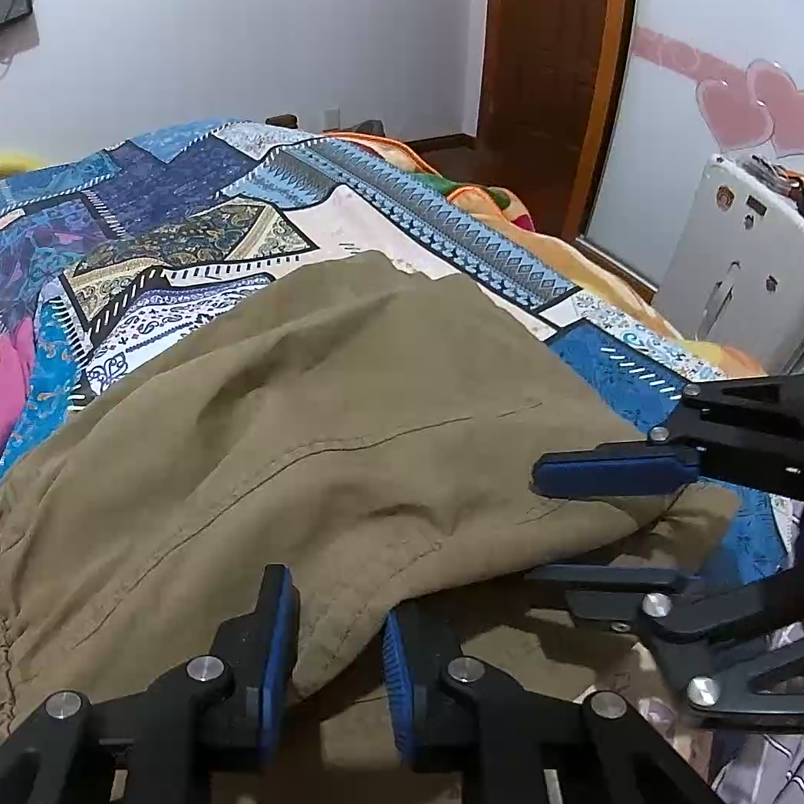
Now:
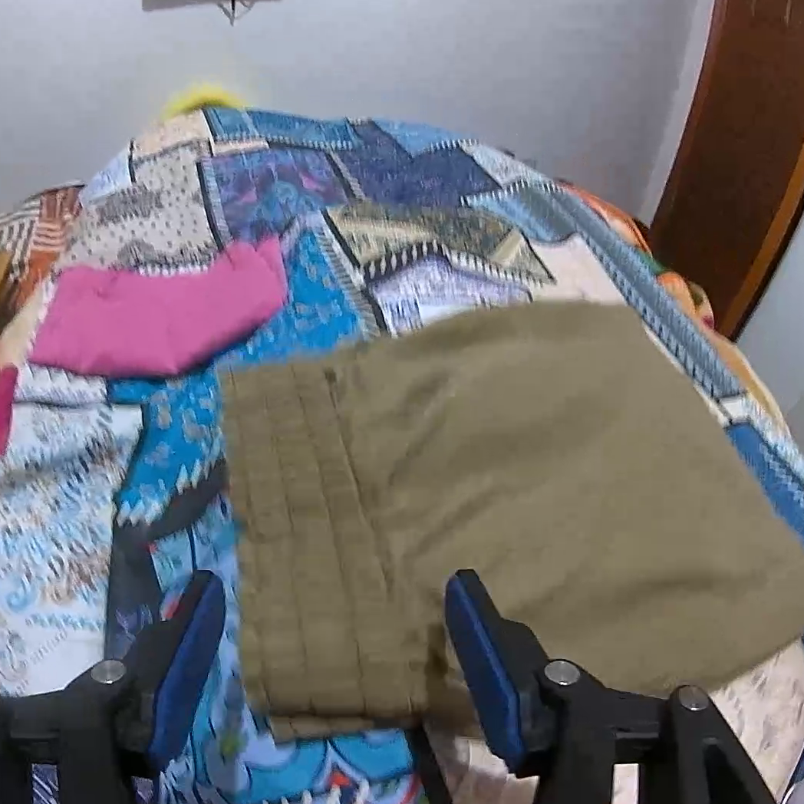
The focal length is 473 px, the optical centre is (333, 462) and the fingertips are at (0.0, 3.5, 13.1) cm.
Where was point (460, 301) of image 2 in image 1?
[172, 330]
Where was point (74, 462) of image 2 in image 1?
out of view
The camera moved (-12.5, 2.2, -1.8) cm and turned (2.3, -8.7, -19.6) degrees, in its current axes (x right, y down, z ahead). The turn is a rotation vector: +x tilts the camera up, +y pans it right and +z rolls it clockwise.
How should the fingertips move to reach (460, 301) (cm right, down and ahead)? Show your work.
In image 1: (172, 330)
Lens distortion: too large to triangulate
Estimated depth ≈ 32.8 cm
Right of the camera ≈ 9.5 cm
Down from the camera ≈ -11.9 cm
Offset = (right, down, depth) - fingertips = (9.5, -11.9, 32.8) - (0.0, 3.5, 13.1) = (9.5, -15.4, 19.7) cm
Would closing now pinch that exact spot? no
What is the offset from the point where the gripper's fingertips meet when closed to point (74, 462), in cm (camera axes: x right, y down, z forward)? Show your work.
In image 1: out of view, so can't triangulate
Estimated depth ≈ 29.5 cm
Right of the camera ≈ -18.1 cm
Down from the camera ≈ 0.0 cm
Offset = (right, down, depth) - fingertips = (-18.1, 0.0, 29.5) - (0.0, 3.5, 13.1) = (-18.1, -3.5, 16.4) cm
Would closing now pinch that exact spot? no
